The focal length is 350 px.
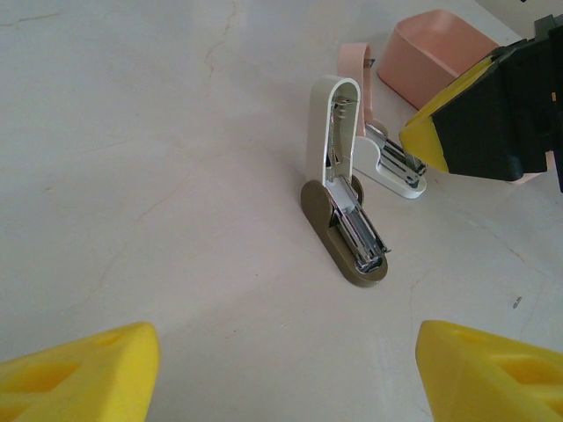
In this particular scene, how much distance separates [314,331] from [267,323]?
23 millimetres

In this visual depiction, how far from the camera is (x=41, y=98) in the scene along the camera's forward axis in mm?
192

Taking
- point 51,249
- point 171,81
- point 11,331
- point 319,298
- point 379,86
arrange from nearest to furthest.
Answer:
point 11,331 → point 51,249 → point 319,298 → point 171,81 → point 379,86

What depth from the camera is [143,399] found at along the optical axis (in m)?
0.09

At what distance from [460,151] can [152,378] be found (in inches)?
7.10

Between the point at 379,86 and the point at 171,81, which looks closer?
the point at 171,81

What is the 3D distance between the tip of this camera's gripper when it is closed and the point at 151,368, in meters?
0.04

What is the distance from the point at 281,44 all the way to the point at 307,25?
55 mm

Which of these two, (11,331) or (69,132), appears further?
(69,132)

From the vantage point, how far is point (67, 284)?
0.14 meters

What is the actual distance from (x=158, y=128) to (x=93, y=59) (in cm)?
7.0

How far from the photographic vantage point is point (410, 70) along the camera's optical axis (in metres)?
0.30

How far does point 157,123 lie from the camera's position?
20.8 cm

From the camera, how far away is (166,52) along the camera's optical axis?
0.814 feet

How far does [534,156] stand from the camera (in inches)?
6.79

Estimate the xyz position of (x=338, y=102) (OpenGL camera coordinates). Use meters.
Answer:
(0.028, 0.054, -0.171)

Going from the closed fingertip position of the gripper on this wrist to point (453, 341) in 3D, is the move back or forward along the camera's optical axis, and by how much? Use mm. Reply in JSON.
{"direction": "back", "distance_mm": 18}

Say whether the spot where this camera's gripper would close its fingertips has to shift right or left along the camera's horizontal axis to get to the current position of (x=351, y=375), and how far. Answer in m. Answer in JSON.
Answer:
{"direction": "right", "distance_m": 0.031}

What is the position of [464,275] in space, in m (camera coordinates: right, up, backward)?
(0.116, -0.041, -0.219)

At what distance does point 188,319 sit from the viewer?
15.1 cm

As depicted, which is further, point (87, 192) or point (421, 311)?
point (421, 311)

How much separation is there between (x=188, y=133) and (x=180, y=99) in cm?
3.0

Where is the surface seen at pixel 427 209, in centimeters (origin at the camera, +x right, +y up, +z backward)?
(10.2, 0.1, -24.2)

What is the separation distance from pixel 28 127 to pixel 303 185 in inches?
6.04

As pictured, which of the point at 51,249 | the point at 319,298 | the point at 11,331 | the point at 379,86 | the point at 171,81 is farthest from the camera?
the point at 379,86

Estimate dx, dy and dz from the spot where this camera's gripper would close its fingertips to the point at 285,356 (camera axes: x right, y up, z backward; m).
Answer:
(0.000, -0.031, -0.062)

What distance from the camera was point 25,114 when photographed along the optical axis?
18.3 cm
